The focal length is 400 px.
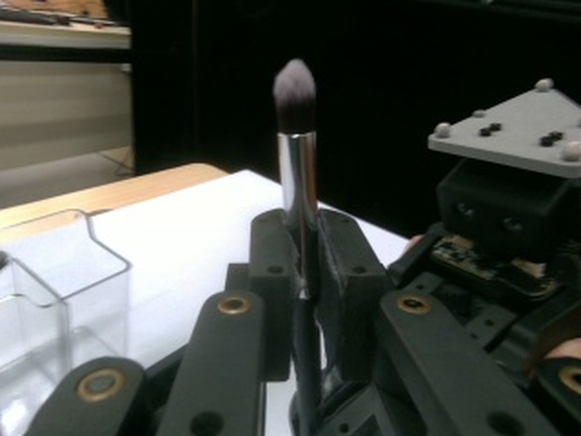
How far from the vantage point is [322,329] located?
0.092 meters

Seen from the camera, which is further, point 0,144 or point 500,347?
point 0,144

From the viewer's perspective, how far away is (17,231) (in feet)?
0.722

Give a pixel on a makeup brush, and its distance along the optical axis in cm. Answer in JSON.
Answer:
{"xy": [293, 137], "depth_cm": 8.5}

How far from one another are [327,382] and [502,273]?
0.085 meters

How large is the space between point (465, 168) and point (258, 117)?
1.253 m

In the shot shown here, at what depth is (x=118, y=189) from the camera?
1.770 feet

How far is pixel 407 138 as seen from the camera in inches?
42.92

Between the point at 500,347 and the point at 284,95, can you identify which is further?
the point at 500,347

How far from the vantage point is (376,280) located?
0.078 m

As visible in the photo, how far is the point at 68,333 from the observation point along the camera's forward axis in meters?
0.209

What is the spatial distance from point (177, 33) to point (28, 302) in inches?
51.52

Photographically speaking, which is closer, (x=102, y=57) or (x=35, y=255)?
(x=35, y=255)

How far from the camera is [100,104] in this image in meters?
1.582

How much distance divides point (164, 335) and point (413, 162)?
935 millimetres

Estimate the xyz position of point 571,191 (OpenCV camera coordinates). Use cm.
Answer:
(9.9, -0.9, 14.6)

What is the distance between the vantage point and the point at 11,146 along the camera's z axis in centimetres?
133.8

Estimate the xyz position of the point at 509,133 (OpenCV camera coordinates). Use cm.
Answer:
(7.9, -3.1, 14.7)
